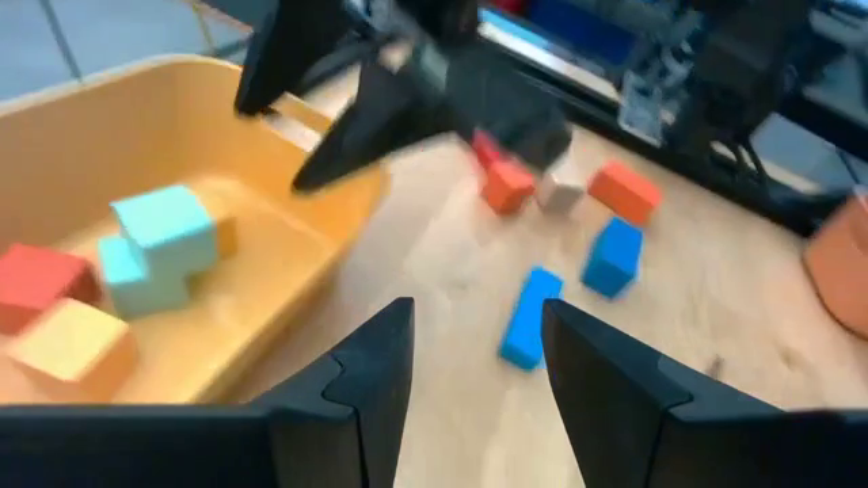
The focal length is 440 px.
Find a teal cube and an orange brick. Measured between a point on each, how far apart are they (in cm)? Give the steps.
Teal cube: at (167, 224), depth ≈ 19.1 cm
Orange brick: at (621, 189), depth ≈ 40.7 cm
Gap across the image ≈ 29.2 cm
Depth gap = 40.7 - 19.1 = 21.6 cm
Distance = √(gap across the image² + depth gap²) = √(29.2² + 21.6²) = 36.3 cm
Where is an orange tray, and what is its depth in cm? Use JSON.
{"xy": [130, 133], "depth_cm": 23.5}
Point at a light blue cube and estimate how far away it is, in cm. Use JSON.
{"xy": [610, 271], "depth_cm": 32.4}
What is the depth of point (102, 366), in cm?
17.8
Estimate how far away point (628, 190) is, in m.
0.403
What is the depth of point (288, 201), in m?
0.286
